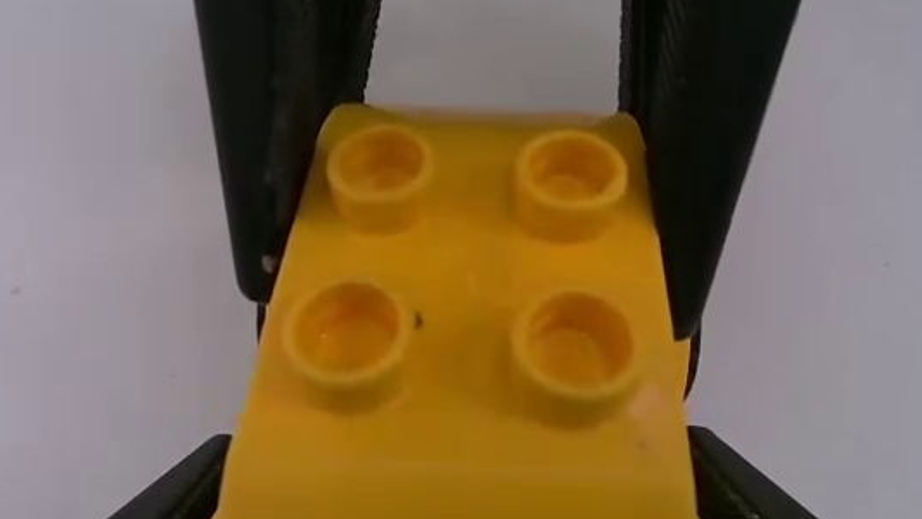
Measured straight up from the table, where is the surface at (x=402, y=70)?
0.0 centimetres
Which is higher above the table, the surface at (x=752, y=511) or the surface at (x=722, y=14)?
the surface at (x=722, y=14)
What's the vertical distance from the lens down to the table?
10.6 centimetres
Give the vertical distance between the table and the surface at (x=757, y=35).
7.1 centimetres
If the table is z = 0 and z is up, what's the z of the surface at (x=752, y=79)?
6.7 centimetres
